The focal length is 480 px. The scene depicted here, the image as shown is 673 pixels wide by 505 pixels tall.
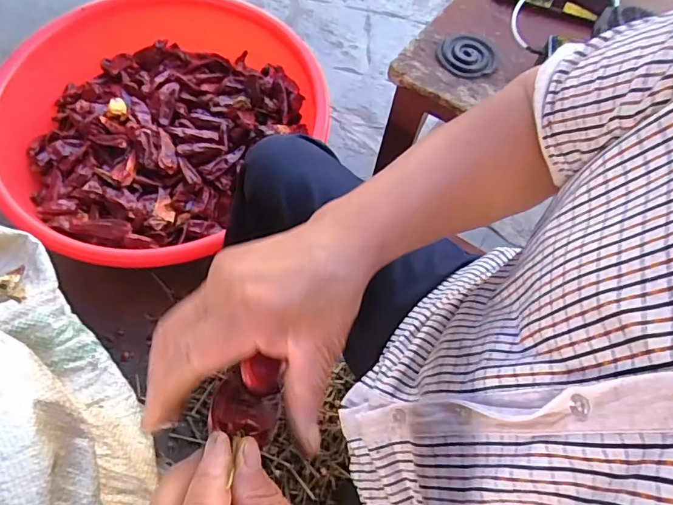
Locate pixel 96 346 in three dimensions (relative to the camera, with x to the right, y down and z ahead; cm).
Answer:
(-23.4, 9.2, 47.1)

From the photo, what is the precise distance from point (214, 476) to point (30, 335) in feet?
0.988

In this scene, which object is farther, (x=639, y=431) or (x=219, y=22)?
(x=219, y=22)

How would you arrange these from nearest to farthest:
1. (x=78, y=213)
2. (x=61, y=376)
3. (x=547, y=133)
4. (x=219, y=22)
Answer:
(x=547, y=133) < (x=61, y=376) < (x=78, y=213) < (x=219, y=22)

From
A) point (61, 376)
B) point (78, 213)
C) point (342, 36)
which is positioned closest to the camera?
point (61, 376)

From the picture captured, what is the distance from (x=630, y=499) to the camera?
7.67 inches

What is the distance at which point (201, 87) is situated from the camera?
900 mm

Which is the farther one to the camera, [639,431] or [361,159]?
[361,159]

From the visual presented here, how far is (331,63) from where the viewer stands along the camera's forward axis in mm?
1046

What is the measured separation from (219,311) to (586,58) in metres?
0.273

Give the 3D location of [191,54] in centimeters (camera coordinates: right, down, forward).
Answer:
(-28.8, -39.3, 96.3)

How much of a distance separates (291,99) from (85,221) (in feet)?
1.356

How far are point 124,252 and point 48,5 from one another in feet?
2.285

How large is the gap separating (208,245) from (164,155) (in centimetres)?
19.9

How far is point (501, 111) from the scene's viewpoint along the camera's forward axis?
344 mm

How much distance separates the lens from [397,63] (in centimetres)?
55.2

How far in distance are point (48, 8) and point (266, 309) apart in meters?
1.157

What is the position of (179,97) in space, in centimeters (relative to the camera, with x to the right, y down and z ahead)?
(-28.5, -28.2, 87.9)

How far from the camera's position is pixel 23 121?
0.884 meters

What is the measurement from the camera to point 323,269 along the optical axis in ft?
0.875

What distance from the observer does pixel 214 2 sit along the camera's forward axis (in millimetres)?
884

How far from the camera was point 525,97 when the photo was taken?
1.126ft

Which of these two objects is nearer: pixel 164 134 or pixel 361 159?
pixel 164 134
